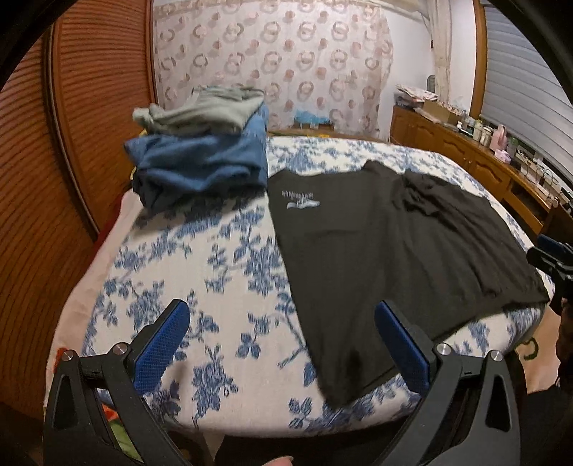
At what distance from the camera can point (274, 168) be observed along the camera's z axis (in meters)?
0.32

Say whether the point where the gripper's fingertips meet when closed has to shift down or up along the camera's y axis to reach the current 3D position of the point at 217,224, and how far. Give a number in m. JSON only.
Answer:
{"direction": "up", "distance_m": 0.053}

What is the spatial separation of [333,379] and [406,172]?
0.34 m

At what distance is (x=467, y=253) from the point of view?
0.19 m

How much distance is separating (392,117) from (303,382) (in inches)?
97.44

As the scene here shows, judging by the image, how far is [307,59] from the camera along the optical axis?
1451 millimetres

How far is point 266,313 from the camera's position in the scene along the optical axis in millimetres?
153

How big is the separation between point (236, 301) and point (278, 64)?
2.06m

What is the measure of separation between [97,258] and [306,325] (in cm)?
68.7

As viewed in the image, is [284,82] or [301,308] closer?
[301,308]

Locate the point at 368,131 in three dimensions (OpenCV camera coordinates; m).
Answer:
(0.878, -1.102, 1.900)

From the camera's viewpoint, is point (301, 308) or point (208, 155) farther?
point (208, 155)

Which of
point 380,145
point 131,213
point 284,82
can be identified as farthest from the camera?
point 284,82

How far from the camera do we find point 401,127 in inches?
68.33

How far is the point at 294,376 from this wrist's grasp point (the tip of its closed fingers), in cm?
5.1

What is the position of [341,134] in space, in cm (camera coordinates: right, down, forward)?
(41.5, -74.2, 136.1)

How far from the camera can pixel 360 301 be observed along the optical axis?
0.16 m

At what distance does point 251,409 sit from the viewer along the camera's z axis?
0.10m

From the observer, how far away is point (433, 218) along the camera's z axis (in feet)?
0.76

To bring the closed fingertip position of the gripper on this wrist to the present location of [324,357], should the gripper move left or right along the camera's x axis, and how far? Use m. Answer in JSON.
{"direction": "right", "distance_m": 0.029}

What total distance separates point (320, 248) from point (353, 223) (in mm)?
54

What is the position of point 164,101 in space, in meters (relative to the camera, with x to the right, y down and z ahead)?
(-1.086, -1.320, 1.563)

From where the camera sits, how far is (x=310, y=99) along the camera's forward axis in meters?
1.71

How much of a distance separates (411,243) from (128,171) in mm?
984

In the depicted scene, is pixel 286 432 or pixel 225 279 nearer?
pixel 286 432

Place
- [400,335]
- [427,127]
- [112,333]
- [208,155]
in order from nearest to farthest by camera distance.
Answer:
[400,335]
[112,333]
[208,155]
[427,127]

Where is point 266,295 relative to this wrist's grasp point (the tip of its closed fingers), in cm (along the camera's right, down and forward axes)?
(-1.0, 0.5, 3.3)
